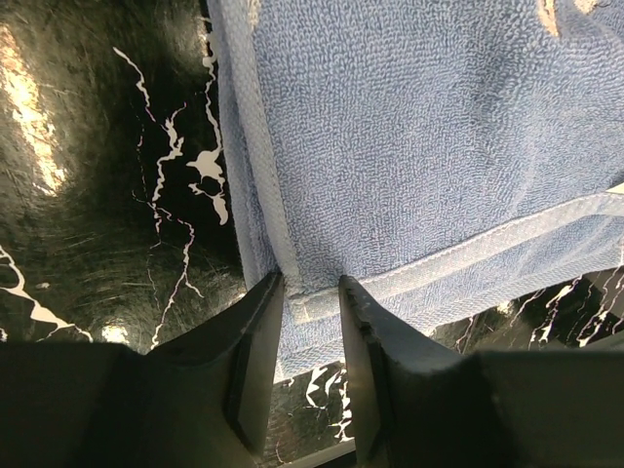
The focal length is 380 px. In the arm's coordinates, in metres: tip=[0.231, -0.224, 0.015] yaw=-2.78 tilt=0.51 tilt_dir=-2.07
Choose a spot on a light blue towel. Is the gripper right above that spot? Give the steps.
Light blue towel: at (423, 148)
Where the gripper would land: (308, 286)
Gap right in the image: about 0.040 m
Gap up in the image: about 0.053 m
Image right, in the arm's axes = (cos(yaw), sin(yaw)) = (cos(-2.78), sin(-2.78)) = (-0.935, -0.354)
Image up, in the arm's axes = (-sin(yaw), cos(yaw)) = (0.354, -0.935)
Move = gap right * image right + gap up * image up = 0.040 * (-0.935, -0.354) + 0.053 * (0.354, -0.935) = (-0.019, -0.064) m
Goal = tip + move = (0.231, -0.224) + (-0.019, -0.064) = (0.212, -0.288) m
Length of the move = sqrt((-0.019)^2 + (-0.064)^2) = 0.067 m
Lined up (within 0.02 m)? 0.067 >= 0.02, so no
